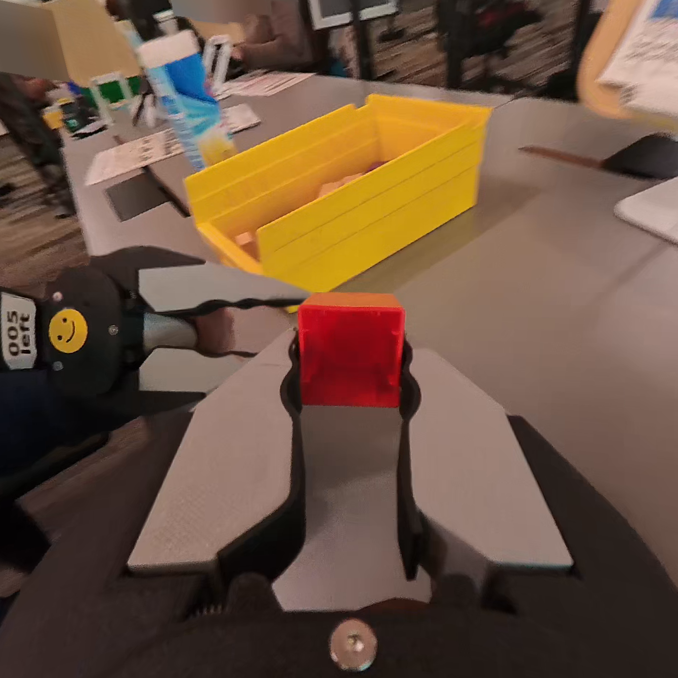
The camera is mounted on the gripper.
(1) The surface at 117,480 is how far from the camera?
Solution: 7.5 centimeters
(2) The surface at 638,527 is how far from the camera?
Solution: 20.6 centimeters
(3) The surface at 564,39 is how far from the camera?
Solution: 349.6 centimeters
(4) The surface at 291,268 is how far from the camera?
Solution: 38.9 centimeters
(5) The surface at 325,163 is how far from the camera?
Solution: 57.2 centimeters
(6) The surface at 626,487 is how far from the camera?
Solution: 22.2 centimeters
